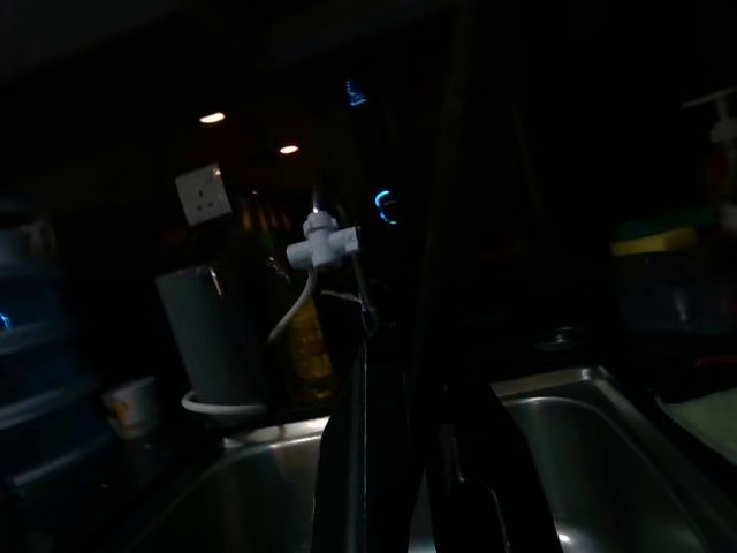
Depth estimate for point (x=683, y=333), please. Tell me briefly.

It's roughly 0.548m from the lens.

For this image, determine the depth of point (x=237, y=484). Tell me briefly.

It's about 0.602m away.

Range to point (x=279, y=446)? Tell me briefly.

The depth is 0.613m.

How far away does point (x=80, y=400) sit from the point where this was shot? Tell me briefly.

Roughly 0.704m.

